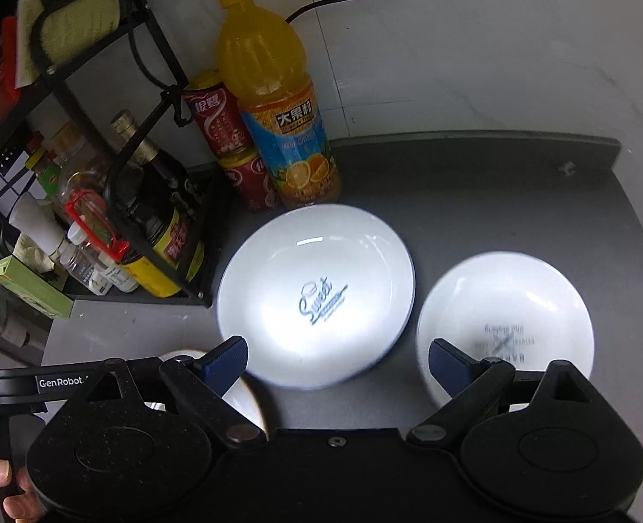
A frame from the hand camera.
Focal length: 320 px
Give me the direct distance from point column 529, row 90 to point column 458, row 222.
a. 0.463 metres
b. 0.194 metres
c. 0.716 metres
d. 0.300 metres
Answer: b
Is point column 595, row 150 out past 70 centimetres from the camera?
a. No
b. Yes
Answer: a
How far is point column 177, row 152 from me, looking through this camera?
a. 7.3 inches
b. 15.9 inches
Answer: b
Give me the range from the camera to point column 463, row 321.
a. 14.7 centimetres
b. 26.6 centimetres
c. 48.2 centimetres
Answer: b
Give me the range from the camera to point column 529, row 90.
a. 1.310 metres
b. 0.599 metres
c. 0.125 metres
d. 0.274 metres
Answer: d
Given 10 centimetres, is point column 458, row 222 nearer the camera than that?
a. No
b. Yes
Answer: a
